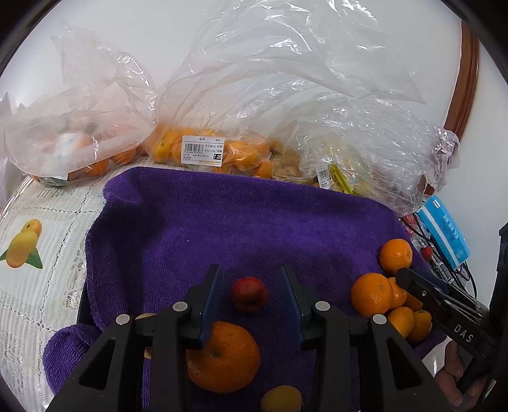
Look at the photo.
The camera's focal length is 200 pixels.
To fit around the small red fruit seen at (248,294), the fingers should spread 2.4cm.
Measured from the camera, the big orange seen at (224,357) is 7.7cm away.
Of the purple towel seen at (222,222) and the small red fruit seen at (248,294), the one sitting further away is the purple towel.
